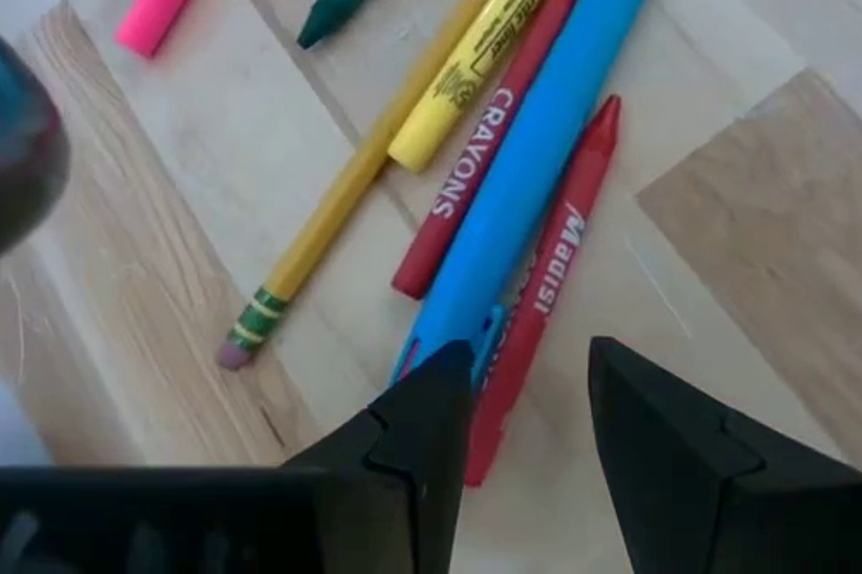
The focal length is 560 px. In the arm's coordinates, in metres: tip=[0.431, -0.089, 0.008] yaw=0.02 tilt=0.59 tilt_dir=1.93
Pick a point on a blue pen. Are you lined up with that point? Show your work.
Blue pen: at (461, 314)
Spot straight below the gripper: (536, 368)
Gap right in the image: about -0.014 m
Gap up in the image: about 0.010 m
Image right, in the arm's axes = (cos(yaw), sin(yaw)) = (cos(0.02), sin(0.02)) = (1.000, 0.020)
Image up, in the arm's axes = (-sin(yaw), cos(yaw)) = (-0.020, 1.000)
Move = gap right * image right + gap up * image up = -0.014 * (1.000, 0.020) + 0.010 * (-0.020, 1.000) = (-0.014, 0.010) m
Goal = tip + move = (0.431, -0.089) + (-0.014, 0.010) = (0.417, -0.079) m
Length of the move = sqrt((-0.014)^2 + 0.010^2) = 0.017 m
Lined up (within 0.02 m)? 0.017 < 0.02, so yes
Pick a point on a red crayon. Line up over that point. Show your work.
Red crayon: at (564, 230)
Spot straight below the gripper: (536, 368)
Gap right in the image: about 0.008 m
Gap up in the image: about 0.028 m
Image right, in the arm's axes = (cos(yaw), sin(yaw)) = (cos(0.02), sin(0.02)) = (1.000, 0.020)
Image up, in the arm's axes = (-sin(yaw), cos(yaw)) = (-0.020, 1.000)
Move = gap right * image right + gap up * image up = 0.008 * (1.000, 0.020) + 0.028 * (-0.020, 1.000) = (0.007, 0.028) m
Goal = tip + move = (0.431, -0.089) + (0.007, 0.028) = (0.438, -0.061) m
Length of the move = sqrt(0.007^2 + 0.028^2) = 0.029 m
Lined up before the move (within 0.02 m)? 0.029 >= 0.02, so no
